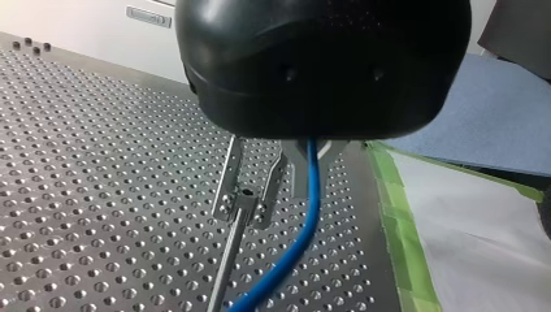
**Question:** How far is the point at <69, 146> from me, looking through this camera?
**Answer:** 41.5 cm

**Question:** Camera distance of the point at <99, 26>?
**Answer:** 106.2 cm

**Question:** How far away does the point at <498, 154> sit from the point where this was shot?
**Answer:** 74.2 cm

**Question:** does the point at <491, 61> sit further than 200 cm away from the lens
Write 1 for yes and 0 for no.
**Answer:** 0

**Question:** State how much farther from the camera the point at <208, 146> is than the point at <235, 254>.
**Answer:** 26.8 cm

**Question:** So how far away from us is the point at <39, 102> in this picture?
**Answer:** 47.7 cm

**Question:** Find the real distance, not the image one, between the point at <491, 61> and the point at <235, 254>.
**Answer:** 107.8 cm

